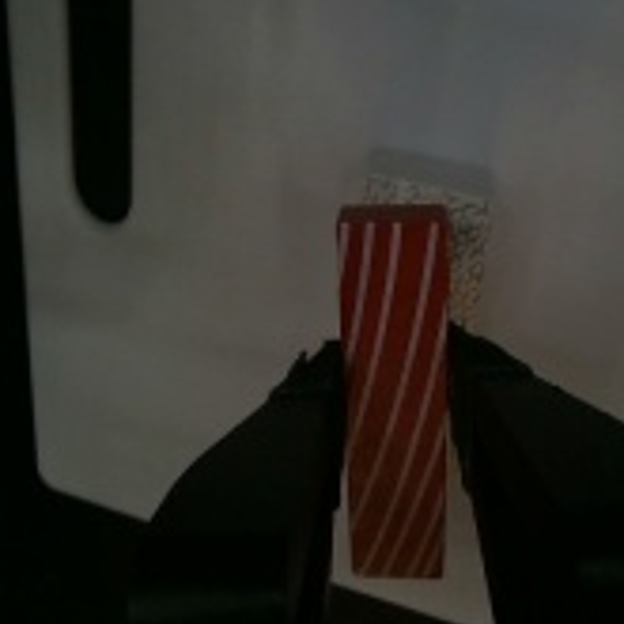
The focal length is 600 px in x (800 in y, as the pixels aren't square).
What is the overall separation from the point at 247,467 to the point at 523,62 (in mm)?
131

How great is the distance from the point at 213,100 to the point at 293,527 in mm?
152

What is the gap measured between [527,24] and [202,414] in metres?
0.17

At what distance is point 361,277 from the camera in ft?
0.45

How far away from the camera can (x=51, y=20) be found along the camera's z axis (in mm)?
214

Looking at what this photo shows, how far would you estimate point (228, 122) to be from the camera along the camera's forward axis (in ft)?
0.68

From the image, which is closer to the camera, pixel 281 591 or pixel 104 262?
pixel 281 591

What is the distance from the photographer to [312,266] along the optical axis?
0.21 m

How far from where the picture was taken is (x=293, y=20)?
18.8 centimetres

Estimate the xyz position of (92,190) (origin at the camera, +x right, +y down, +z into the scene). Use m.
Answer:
(-0.083, -0.035, 0.232)

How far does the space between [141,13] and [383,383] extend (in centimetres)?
13.0

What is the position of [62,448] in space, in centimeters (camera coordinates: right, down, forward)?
(-11.5, 4.7, 28.4)

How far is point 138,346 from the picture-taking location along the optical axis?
0.25 meters

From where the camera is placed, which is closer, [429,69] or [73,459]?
[429,69]

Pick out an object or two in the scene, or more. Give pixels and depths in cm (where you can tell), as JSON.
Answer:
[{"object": "salmon strip", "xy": [398, 448], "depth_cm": 14.8}, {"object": "rice block", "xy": [429, 198]}]

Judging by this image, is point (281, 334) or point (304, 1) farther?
point (281, 334)

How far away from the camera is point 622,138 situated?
16.8 centimetres

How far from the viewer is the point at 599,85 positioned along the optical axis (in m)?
0.17
